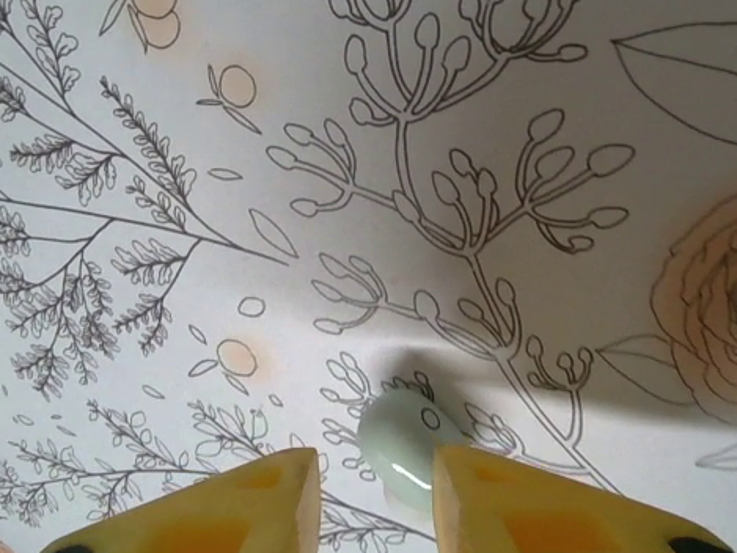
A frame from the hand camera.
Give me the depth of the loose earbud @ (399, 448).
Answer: Roughly 107 mm from the viewpoint.
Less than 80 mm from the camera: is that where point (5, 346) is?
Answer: nope
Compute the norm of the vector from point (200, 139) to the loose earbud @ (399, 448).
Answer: About 63 mm apart.
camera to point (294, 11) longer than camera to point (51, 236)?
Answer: nope
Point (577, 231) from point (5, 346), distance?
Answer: Roughly 139 mm in a straight line.
